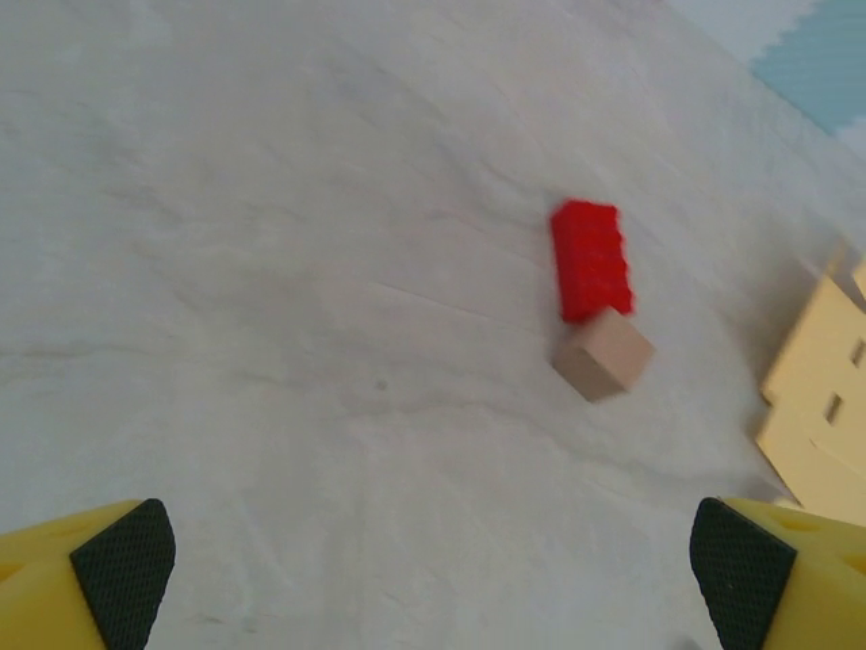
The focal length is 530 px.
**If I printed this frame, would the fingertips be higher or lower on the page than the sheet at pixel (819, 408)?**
lower

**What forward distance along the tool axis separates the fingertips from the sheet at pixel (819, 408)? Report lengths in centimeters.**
19.1 centimeters

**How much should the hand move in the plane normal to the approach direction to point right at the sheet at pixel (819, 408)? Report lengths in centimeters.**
right 23.4 centimeters; down 10.8 centimeters

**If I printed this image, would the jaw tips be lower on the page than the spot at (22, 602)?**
no

